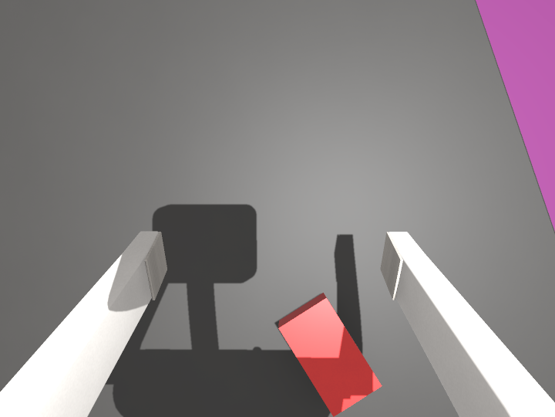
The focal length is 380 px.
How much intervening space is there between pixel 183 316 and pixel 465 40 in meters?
0.26

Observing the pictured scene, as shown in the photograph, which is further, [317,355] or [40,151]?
[40,151]

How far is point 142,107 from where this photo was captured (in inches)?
9.90

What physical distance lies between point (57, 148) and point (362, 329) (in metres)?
0.23

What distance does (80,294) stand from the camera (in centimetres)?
24.7

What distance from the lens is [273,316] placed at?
0.799 ft

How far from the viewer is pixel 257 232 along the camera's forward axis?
0.808ft

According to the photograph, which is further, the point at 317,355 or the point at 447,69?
the point at 447,69

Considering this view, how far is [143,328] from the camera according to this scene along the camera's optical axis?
24.5cm

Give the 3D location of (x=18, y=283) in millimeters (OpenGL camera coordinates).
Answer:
(-171, -50, -248)

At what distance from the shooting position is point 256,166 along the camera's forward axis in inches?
9.77

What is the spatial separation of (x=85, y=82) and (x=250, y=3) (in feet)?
0.40

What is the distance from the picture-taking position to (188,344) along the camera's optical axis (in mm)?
244

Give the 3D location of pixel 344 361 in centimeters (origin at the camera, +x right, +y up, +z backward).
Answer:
(4.0, -9.1, -22.4)

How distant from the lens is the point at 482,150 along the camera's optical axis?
24.6cm

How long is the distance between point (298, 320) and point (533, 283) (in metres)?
0.15
